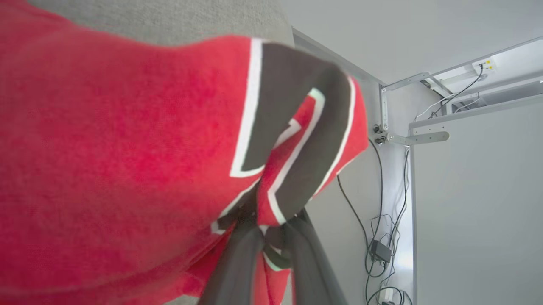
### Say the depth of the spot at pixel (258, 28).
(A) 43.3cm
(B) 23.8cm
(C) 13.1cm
B

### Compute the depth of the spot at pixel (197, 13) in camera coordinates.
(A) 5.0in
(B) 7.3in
B

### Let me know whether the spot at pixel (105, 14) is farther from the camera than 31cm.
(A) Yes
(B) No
B

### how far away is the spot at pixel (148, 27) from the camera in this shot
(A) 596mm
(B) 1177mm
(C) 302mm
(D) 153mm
D

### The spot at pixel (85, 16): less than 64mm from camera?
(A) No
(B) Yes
A

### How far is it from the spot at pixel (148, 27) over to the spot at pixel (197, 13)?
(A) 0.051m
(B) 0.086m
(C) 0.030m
A

